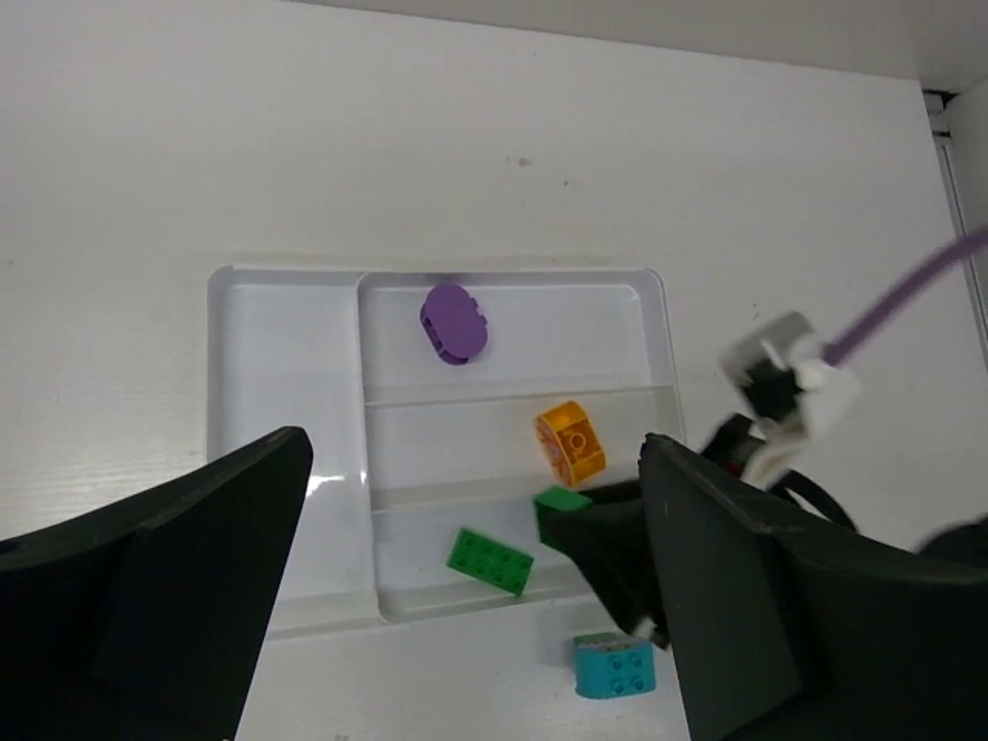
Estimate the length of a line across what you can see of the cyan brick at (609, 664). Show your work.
Physical size ≈ 5.9 cm
Edges: (575, 668), (653, 661)
Apparent size = √((653 − 575)² + (668 − 661)²) = 78 px
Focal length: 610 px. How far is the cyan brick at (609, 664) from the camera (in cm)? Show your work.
Distance = focal length × physical size / apparent size = 610 × 5.9 / 78 = 46.1 cm
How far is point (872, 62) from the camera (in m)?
0.687
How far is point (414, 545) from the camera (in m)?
0.475
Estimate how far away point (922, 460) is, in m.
0.621
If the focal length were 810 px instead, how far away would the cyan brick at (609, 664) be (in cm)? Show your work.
Distance = focal length × physical size / apparent size = 810 × 5.9 / 78 = 61.3 cm
